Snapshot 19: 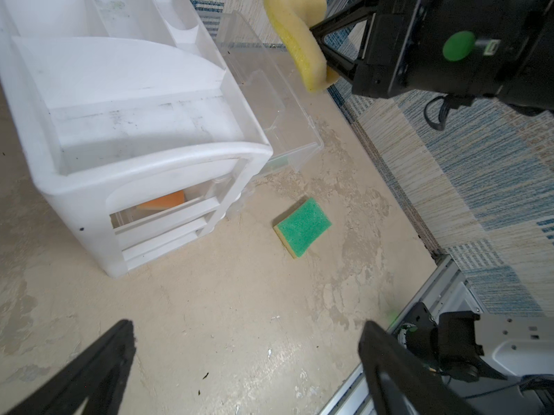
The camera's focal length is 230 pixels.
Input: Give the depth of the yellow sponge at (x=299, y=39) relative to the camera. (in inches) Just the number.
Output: 8.4
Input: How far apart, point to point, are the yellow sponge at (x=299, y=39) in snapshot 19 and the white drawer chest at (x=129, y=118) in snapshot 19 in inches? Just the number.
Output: 6.5
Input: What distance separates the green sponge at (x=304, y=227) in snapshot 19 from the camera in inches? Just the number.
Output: 18.7
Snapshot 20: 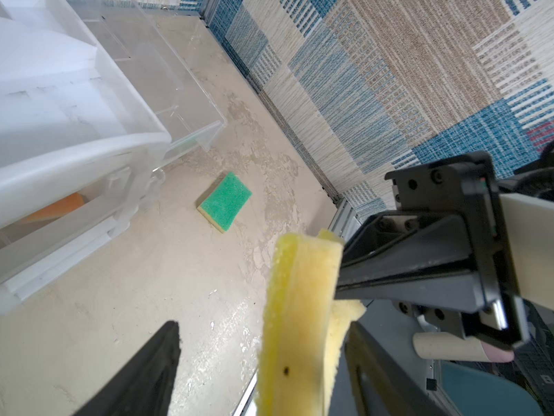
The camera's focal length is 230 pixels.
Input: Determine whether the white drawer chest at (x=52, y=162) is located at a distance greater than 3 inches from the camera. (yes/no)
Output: yes
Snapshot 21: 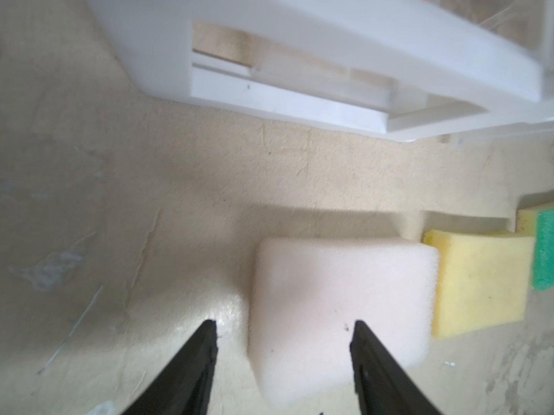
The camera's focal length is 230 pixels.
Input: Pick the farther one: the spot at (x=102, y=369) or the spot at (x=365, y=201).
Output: spot at (x=365, y=201)
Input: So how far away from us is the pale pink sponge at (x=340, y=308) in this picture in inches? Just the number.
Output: 4.5
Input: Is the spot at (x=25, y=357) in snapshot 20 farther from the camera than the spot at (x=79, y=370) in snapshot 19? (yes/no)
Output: yes
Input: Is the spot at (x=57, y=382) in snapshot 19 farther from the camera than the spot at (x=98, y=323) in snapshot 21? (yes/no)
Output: no
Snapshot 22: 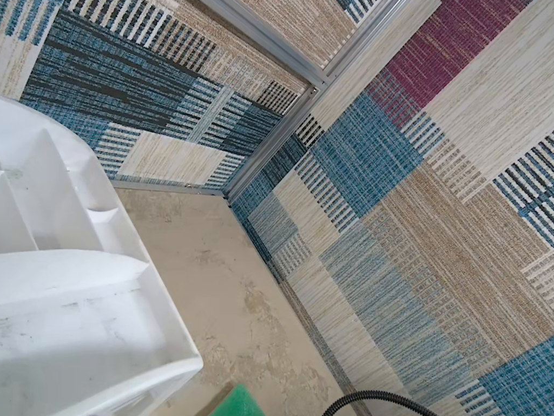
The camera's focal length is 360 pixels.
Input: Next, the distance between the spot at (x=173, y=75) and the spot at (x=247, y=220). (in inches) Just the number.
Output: 18.3
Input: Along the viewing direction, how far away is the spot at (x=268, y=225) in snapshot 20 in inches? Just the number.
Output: 21.6
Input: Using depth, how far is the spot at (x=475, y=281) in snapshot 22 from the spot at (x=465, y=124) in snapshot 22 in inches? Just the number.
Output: 12.0
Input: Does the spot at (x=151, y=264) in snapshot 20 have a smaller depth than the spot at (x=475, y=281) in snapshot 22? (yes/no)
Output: yes
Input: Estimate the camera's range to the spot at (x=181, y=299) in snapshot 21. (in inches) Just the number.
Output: 4.7
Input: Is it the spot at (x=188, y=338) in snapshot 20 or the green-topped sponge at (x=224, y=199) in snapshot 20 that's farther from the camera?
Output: green-topped sponge at (x=224, y=199) in snapshot 20
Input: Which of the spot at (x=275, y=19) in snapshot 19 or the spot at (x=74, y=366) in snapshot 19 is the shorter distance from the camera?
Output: spot at (x=74, y=366) in snapshot 19
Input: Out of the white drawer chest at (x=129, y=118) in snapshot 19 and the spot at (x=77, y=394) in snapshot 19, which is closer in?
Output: spot at (x=77, y=394) in snapshot 19
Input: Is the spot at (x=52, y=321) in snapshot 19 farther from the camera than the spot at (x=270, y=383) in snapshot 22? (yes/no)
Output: no
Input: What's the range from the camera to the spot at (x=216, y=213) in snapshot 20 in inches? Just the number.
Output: 17.7
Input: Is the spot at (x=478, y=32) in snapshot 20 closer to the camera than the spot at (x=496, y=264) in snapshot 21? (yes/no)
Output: no
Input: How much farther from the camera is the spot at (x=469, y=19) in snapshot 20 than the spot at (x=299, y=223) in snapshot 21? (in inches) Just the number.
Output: 13.6
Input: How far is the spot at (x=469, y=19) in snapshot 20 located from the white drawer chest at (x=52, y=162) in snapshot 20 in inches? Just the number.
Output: 28.0
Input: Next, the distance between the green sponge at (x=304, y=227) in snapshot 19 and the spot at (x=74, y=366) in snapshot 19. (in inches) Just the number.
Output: 16.7
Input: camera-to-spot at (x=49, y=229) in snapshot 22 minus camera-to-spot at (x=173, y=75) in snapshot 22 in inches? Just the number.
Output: -13.9
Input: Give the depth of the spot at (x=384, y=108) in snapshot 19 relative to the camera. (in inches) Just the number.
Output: 27.8
